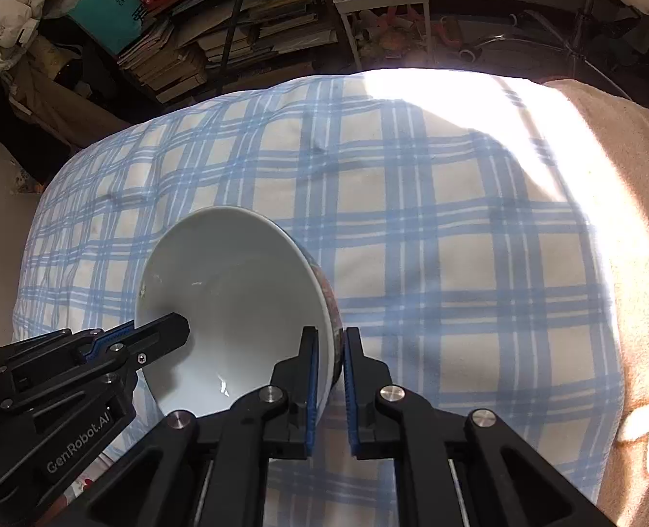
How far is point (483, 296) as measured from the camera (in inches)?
5.16

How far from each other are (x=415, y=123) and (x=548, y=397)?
0.598ft

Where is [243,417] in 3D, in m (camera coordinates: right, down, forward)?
(-0.021, 0.040, 0.069)

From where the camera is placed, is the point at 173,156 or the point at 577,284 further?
the point at 173,156

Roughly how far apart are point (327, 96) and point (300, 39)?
70.5 cm

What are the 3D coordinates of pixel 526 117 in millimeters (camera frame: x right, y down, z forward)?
(141, -102, 155)

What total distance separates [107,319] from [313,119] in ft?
0.808

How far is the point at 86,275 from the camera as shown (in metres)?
0.234

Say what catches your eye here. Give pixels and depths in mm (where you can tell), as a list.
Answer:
- plaid blanket [427, 239]: 151 mm
- tan blanket [645, 229]

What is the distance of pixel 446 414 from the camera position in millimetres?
73

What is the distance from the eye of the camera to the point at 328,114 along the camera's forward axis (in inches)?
7.84

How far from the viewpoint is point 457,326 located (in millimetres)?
132

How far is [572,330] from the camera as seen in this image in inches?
4.35

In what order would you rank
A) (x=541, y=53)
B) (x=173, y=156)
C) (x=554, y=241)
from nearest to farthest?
(x=554, y=241), (x=173, y=156), (x=541, y=53)

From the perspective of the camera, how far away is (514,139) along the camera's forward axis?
0.152 metres

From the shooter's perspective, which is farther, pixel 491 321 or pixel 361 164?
pixel 361 164

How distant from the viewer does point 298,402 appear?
3.07 inches
